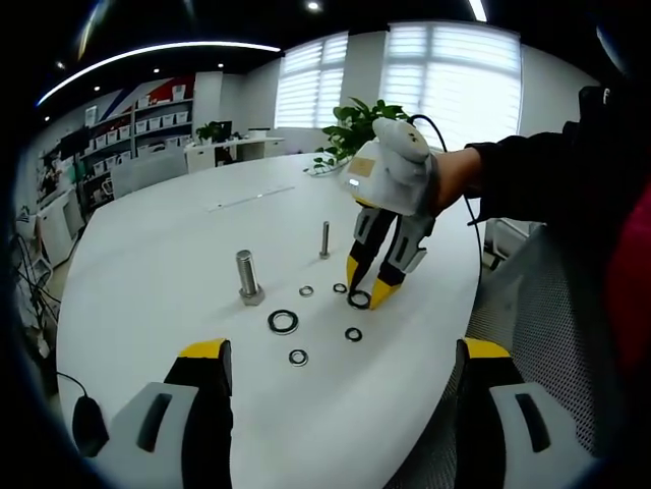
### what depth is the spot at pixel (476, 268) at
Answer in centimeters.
36.2 cm

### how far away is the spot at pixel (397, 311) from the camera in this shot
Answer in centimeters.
26.0 cm

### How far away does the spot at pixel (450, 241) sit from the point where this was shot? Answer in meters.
0.444 m

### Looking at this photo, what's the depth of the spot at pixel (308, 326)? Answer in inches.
9.0 in

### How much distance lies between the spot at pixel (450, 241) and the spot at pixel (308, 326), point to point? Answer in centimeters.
37.4 cm

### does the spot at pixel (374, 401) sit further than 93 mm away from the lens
yes

